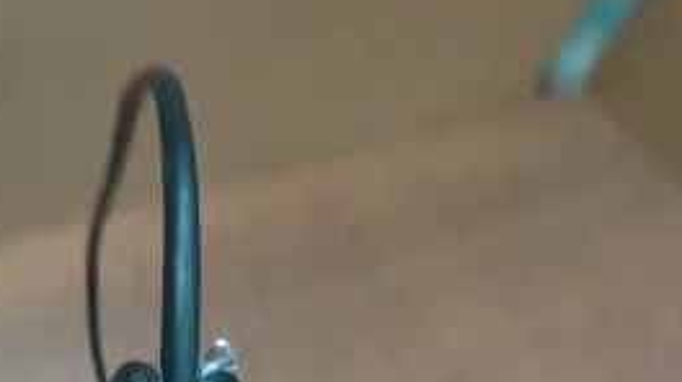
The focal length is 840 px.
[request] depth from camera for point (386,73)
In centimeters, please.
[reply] Around 86.3 centimeters.
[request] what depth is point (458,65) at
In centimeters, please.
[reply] Around 93.3 centimeters.
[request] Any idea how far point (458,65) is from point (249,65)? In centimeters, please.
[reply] Around 28.9 centimeters.
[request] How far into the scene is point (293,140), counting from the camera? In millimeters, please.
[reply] Around 858 millimeters.
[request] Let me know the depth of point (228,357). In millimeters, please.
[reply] Around 708 millimeters.
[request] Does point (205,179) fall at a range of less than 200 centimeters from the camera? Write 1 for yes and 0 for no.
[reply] 1
